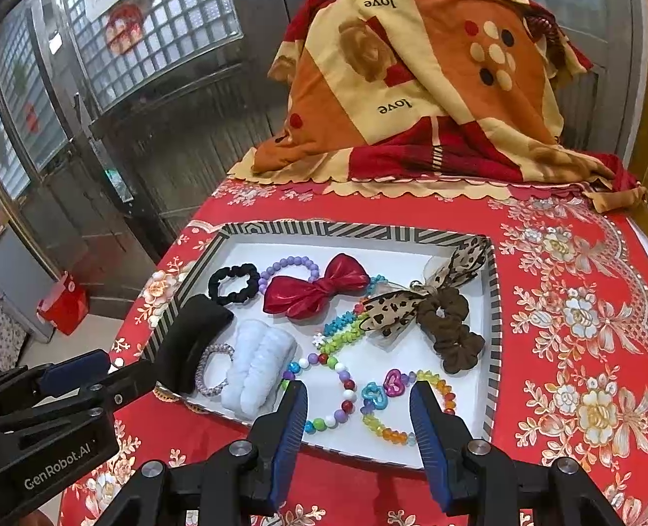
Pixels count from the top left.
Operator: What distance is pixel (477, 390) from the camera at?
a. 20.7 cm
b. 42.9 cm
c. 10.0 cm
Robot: a
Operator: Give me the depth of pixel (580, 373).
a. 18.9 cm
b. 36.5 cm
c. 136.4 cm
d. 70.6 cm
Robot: a
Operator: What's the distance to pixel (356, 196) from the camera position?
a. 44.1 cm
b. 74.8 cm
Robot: a
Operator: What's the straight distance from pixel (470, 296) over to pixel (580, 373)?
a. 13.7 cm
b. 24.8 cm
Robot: a
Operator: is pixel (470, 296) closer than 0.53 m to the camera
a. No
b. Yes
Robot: b
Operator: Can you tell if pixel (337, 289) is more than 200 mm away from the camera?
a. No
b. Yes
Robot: b
